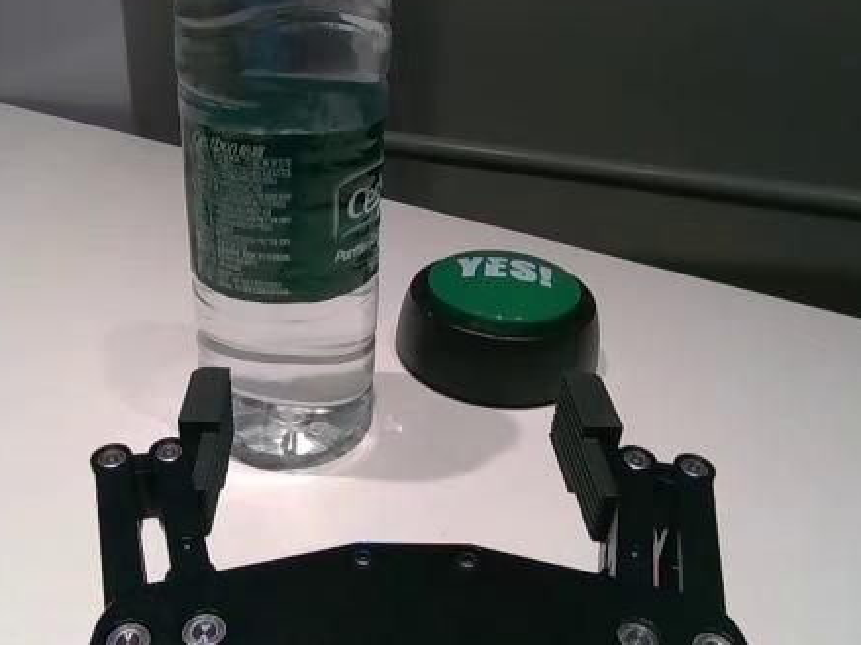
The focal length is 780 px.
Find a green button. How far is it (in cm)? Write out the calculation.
Position in the image: (503, 293)
Edge pixels: (427, 282), (577, 303)
Span in pixels = sqrt((577 - 427)^2 + (303 - 282)^2) = 151 px
Physical span ≈ 6.2 cm
Distance = focal length * physical span / span in pixels = 780 * 6.2 / 151 = 32.0 cm
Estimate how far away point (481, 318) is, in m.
0.309
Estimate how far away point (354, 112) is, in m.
0.209
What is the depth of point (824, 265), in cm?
76.9
